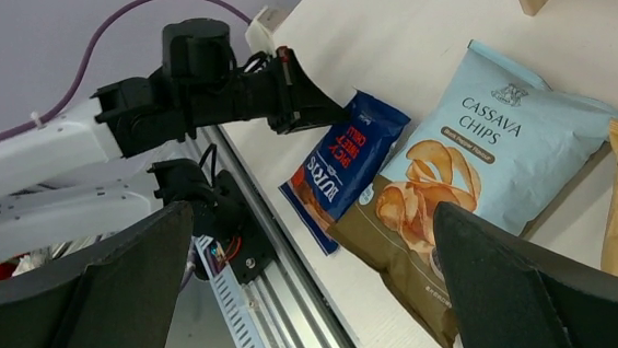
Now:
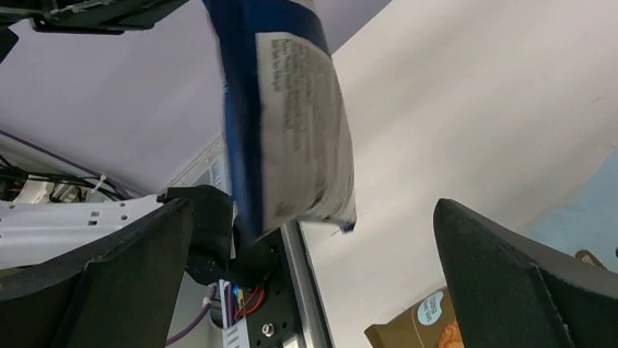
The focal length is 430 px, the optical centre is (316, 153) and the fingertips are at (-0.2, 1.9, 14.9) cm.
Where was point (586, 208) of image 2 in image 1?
[443, 104]
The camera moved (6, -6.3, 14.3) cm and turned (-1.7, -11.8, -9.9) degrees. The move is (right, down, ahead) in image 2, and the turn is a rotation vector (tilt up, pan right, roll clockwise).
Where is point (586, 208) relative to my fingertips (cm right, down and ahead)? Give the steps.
Same point in image 1: (443, 104)
Lens distortion: small
With the camera's turn undone = (443, 104) rotated by (1.7, 11.8, 9.9) degrees = (556, 119)
Shift in y = 119 - 208 = -89 px
Pixels from centre = 119 - 153 = -34 px
Depth = (focal length * move down - pixels from centre * move ahead) / shift = (430 * (-6.3) - (-34) * 14.3) / (-89) = (-2709 - (-486.2)) / (-89) = -2222.8 / (-89) = 25.0 cm
Right of the camera ~ 16.0 cm
Down from the camera ~ 3.2 cm
From the fingertips = (right, down, depth) - fingertips = (16.0, 3.2, 25.0) - (-0.2, 1.9, 14.9) = (16.2, 1.3, 10.1) cm
If I closed now, would that point be between the fingertips? no
